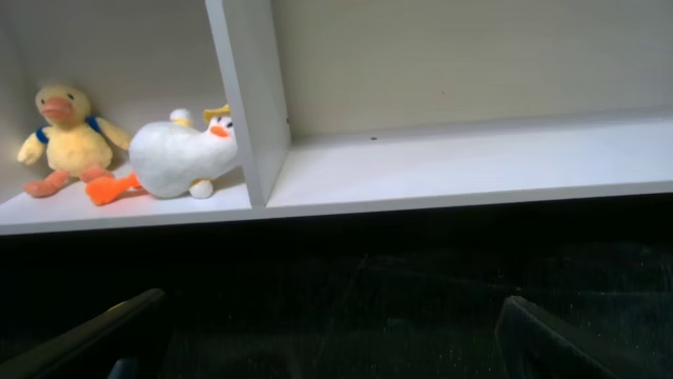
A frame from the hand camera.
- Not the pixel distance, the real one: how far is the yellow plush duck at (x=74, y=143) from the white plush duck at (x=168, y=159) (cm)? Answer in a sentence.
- From the yellow plush duck at (x=74, y=143) to the white plush duck at (x=168, y=159) it is 16.8 centimetres.
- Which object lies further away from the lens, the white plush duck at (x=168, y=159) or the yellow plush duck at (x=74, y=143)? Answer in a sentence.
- Seen from the camera, of the white plush duck at (x=168, y=159) and the yellow plush duck at (x=74, y=143) the further one is the yellow plush duck.
